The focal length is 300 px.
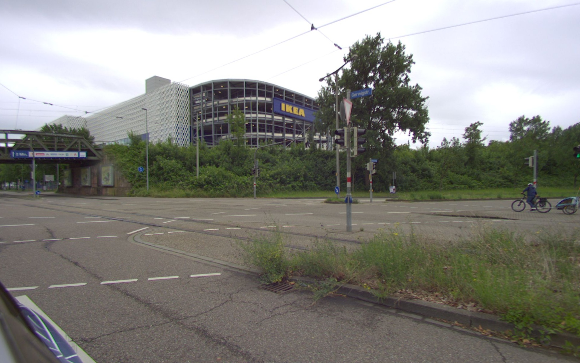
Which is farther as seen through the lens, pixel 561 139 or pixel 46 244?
pixel 561 139

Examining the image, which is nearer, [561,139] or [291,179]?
[291,179]

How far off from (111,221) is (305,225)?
323 inches

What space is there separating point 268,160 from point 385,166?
16.3m

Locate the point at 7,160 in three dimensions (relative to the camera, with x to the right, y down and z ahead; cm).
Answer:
(-3767, -266, 4084)

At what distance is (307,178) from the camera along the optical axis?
3952 centimetres

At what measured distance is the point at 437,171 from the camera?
50737 mm

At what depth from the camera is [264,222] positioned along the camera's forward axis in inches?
467

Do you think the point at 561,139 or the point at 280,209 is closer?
the point at 280,209

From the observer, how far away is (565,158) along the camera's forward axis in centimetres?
5003

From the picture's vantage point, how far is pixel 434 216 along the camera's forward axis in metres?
15.1

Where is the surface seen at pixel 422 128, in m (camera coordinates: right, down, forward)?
(17.11, -6.35, 37.75)

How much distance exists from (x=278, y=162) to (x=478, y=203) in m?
23.9

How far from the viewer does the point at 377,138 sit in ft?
128

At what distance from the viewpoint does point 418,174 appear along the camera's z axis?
48740mm

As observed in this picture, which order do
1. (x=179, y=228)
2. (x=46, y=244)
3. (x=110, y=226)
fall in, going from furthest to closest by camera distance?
1. (x=110, y=226)
2. (x=179, y=228)
3. (x=46, y=244)

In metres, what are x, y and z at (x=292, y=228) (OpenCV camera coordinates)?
(0.22, 1.55, 9.92)

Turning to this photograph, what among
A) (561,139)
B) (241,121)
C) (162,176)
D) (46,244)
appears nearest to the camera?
(46,244)

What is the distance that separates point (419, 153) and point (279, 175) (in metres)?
29.1

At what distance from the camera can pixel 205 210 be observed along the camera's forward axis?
18.0m

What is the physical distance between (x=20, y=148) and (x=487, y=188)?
69.6 meters

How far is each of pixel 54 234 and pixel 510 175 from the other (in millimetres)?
61319

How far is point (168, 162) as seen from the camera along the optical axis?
3732 centimetres
